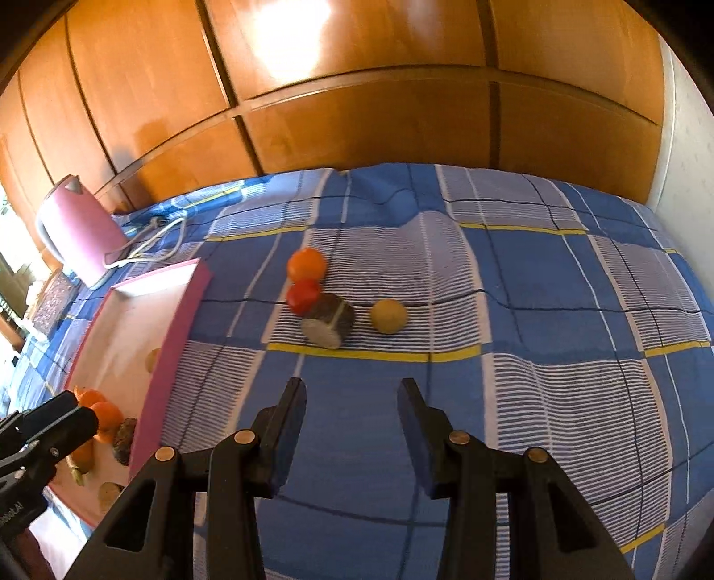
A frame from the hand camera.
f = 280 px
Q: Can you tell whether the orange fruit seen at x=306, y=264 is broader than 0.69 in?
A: Yes
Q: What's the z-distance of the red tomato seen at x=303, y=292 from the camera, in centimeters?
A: Roughly 21.9 cm
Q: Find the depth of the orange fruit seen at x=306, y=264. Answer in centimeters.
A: Roughly 23.4 cm
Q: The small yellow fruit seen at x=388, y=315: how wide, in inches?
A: Roughly 1.0 in
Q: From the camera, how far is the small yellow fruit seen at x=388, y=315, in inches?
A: Roughly 7.5 in
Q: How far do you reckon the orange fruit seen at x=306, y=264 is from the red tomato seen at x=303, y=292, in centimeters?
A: Roughly 2.9 cm
